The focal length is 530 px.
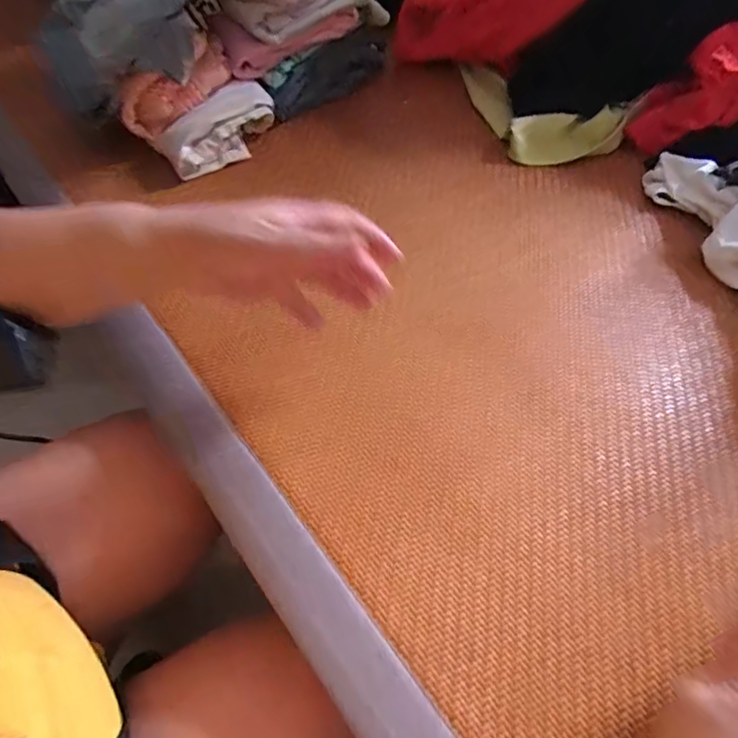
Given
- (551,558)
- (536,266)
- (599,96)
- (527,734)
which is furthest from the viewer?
(599,96)

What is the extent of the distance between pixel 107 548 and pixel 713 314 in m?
0.532

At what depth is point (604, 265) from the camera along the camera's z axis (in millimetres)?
493

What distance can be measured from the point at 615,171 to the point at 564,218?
10.2 centimetres

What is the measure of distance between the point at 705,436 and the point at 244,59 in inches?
21.92

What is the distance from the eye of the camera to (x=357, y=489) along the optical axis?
372 mm

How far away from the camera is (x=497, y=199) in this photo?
0.533 metres

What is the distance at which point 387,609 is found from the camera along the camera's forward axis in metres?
0.330

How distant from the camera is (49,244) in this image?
29.3cm

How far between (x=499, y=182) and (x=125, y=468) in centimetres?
44.3

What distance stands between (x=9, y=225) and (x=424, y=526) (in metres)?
0.309

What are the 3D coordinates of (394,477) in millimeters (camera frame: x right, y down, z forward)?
(18, 78, 379)

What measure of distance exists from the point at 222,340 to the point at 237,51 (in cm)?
32.0

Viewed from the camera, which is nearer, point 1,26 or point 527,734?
point 527,734

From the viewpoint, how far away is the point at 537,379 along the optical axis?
42.2 centimetres

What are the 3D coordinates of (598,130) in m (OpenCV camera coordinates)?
(0.253, -0.263, 0.581)

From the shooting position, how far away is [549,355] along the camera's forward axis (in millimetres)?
434

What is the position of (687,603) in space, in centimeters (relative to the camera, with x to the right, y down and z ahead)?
(20.3, 14.9, 33.5)

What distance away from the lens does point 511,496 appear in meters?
0.372

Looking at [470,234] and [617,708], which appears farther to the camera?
[470,234]

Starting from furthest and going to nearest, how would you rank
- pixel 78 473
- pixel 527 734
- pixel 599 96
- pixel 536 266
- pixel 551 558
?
pixel 599 96
pixel 536 266
pixel 78 473
pixel 551 558
pixel 527 734

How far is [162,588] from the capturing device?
41.6 cm
